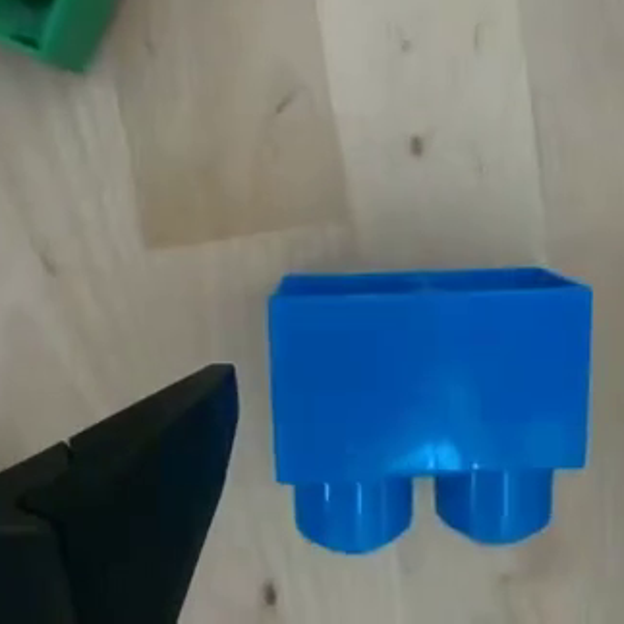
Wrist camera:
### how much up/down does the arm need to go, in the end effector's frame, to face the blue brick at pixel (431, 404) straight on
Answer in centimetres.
0.5 centimeters down

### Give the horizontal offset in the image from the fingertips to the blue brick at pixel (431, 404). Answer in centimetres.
0.1 centimeters to the left

